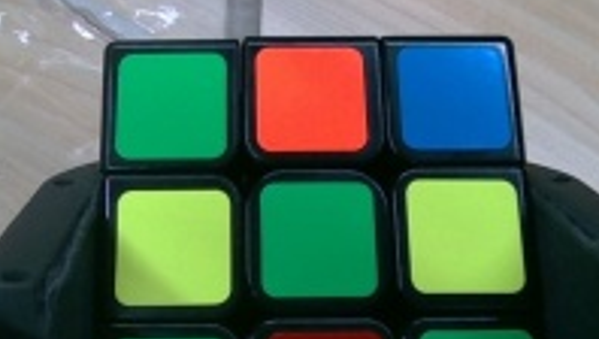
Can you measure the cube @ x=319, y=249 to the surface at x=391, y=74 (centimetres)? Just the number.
2.7
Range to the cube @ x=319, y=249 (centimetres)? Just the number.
8.7
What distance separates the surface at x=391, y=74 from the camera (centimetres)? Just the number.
9.4
